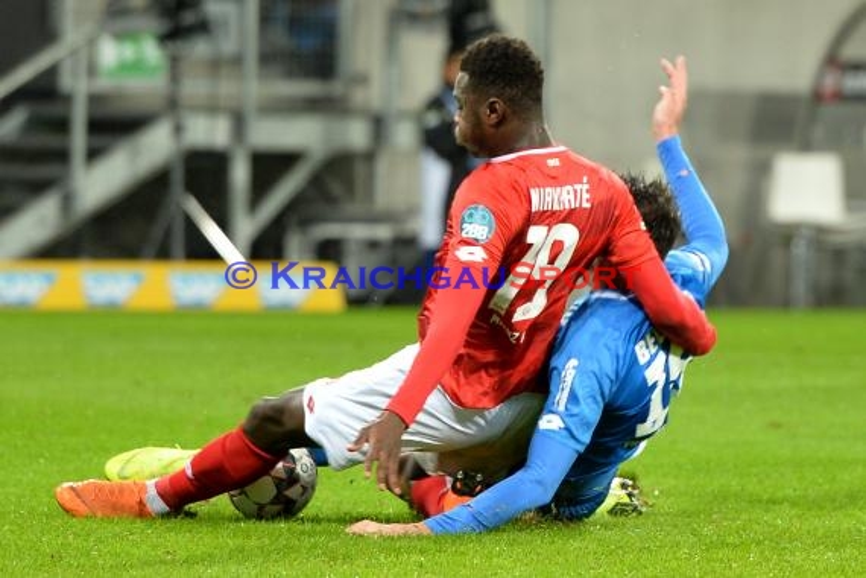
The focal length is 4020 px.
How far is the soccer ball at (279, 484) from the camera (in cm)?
1361.7
